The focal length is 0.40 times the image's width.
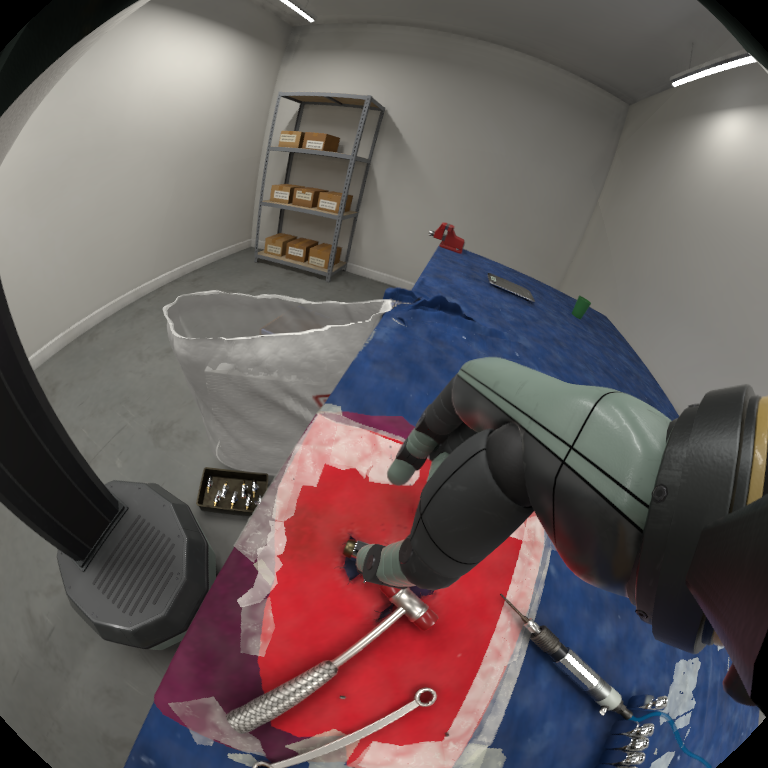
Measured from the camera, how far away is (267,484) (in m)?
1.100

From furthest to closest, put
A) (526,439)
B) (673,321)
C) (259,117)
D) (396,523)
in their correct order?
1. (259,117)
2. (673,321)
3. (396,523)
4. (526,439)

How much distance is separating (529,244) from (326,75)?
2669 millimetres

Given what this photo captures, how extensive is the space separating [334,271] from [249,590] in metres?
2.914

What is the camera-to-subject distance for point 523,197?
223.7 centimetres

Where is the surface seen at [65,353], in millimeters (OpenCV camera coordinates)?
(-2176, -208, 1265)

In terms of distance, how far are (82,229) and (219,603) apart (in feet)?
7.880

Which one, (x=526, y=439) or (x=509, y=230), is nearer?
(x=526, y=439)

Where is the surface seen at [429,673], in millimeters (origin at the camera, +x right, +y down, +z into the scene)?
(44, 282, 200)

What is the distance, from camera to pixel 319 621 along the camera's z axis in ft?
0.742

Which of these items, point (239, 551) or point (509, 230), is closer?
point (239, 551)

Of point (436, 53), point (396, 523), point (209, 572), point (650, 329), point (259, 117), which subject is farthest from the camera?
point (259, 117)

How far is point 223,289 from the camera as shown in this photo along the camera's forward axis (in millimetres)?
2284

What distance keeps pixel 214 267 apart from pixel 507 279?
2689 mm

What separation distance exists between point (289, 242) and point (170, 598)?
2994 millimetres

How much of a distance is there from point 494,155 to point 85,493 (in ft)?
10.946

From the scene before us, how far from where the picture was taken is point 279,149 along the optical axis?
2.094 m

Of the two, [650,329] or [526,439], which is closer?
[526,439]

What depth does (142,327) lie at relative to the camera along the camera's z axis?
1.670m

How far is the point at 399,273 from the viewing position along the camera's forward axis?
302.4 centimetres

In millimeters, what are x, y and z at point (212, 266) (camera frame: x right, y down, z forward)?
(-1733, -1188, 2600)

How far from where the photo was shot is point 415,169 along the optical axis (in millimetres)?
2355

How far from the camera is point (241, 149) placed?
220.8 centimetres
